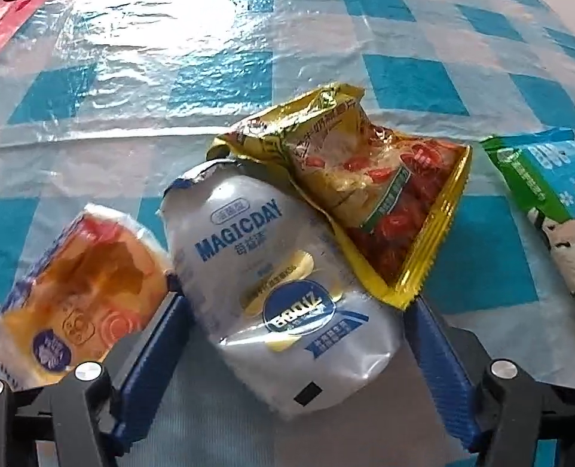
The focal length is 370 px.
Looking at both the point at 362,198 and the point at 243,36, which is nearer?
the point at 362,198

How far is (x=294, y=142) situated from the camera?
5.20 inches

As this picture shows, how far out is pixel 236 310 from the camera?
109mm

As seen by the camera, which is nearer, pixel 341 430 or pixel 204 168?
pixel 341 430

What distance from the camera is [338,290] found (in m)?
0.113

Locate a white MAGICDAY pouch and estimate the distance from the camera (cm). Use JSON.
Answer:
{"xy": [284, 284], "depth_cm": 11.3}

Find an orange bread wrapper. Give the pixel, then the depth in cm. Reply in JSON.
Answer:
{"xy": [81, 290], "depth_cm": 11.6}

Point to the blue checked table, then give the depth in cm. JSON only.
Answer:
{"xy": [242, 9], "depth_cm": 23.8}

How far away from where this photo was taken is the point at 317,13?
23.7 cm

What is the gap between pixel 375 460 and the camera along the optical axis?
0.102m

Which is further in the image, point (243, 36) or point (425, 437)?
point (243, 36)

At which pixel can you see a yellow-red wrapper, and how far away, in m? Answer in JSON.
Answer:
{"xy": [374, 183], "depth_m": 0.126}

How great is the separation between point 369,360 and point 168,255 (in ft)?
0.250

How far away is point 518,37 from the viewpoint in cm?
24.8

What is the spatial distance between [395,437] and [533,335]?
0.234 ft

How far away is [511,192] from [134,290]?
0.174 meters

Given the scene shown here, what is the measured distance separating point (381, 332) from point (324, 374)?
21mm

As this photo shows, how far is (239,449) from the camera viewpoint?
10.4 cm

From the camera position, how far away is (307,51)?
0.209 metres

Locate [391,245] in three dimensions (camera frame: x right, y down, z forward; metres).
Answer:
(0.035, 0.004, 0.121)

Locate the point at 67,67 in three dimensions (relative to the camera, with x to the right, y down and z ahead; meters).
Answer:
(-0.155, -0.111, 0.202)
